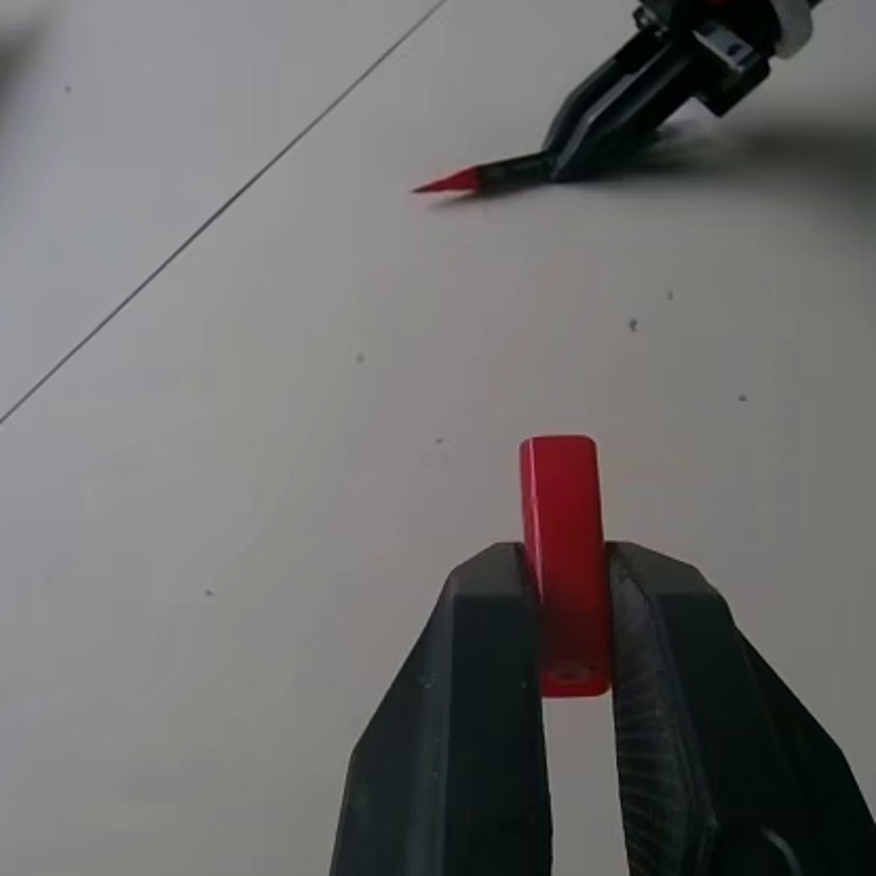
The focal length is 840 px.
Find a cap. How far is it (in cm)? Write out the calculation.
Pixel: (564, 551)
Endpoints: (555, 434), (577, 695)
Span in the image = √((577 − 555)² + (695 − 434)²) = 262 px
Actual span ≈ 3.2 cm
Distance from the camera = focal length × actual span ÷ span in the image = 840 × 3.2 ÷ 262 = 10.3 cm
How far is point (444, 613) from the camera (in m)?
0.079
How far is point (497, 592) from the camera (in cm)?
8.0
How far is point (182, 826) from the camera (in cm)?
20.1
